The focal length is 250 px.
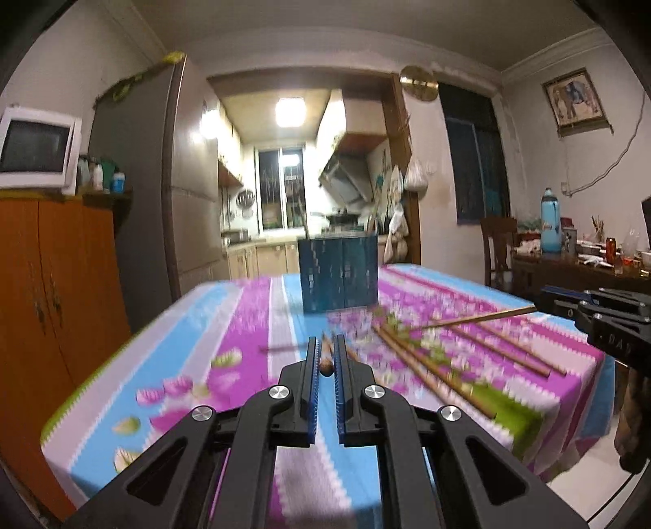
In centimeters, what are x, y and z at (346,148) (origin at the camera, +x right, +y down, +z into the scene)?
(20.9, -123.2, 217.7)

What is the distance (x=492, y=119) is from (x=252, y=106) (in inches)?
99.49

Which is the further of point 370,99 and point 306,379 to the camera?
point 370,99

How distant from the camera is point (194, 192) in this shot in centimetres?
99.6

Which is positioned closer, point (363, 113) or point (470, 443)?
point (470, 443)

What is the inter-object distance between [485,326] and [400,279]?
0.360 metres

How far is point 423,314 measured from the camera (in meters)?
0.406

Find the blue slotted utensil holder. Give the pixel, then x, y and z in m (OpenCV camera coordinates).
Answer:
[338,274], at (0.024, -0.005, 0.440)

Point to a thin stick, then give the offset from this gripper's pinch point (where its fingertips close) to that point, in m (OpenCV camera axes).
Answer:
(476,320), offset (0.249, 0.035, 0.223)

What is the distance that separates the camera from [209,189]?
3.873 feet

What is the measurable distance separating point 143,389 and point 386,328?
0.345 metres

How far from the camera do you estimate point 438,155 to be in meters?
1.586

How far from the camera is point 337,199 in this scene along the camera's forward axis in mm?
3424

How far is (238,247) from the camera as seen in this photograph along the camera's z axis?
8.075 ft

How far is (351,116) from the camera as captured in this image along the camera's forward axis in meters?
1.718

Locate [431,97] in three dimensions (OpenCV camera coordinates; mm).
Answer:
(856, -1436, 1485)

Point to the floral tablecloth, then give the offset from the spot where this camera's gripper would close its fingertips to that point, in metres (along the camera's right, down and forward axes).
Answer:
(252, 321), offset (-0.130, 0.044, 0.305)

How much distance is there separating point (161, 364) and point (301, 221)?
3.682 meters

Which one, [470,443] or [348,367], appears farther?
[348,367]

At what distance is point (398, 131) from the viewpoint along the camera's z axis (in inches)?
62.34
